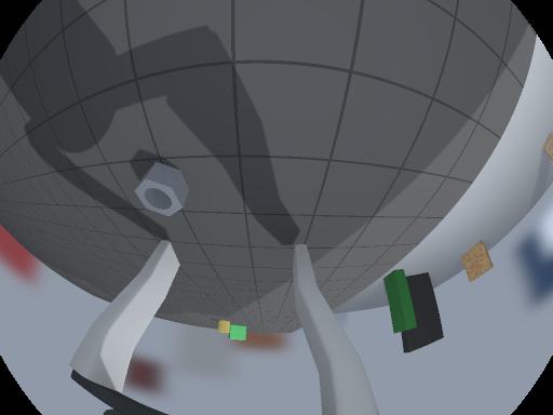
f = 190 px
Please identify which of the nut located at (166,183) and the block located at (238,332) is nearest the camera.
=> The nut.
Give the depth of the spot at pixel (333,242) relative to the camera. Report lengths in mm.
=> 112 mm.
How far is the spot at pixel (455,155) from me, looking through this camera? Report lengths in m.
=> 0.06 m.
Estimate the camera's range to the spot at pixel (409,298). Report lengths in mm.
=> 1804 mm.
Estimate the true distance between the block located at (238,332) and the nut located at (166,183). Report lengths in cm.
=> 58 cm.
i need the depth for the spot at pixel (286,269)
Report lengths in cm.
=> 14 cm.
